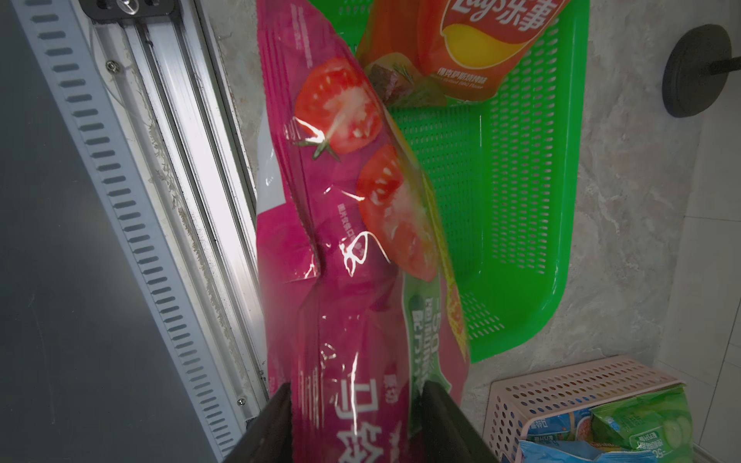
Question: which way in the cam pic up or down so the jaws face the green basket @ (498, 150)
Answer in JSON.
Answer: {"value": "up"}

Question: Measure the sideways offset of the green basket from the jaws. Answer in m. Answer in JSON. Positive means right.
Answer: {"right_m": 0.165}

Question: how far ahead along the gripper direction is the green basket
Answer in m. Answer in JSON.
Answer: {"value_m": 0.267}

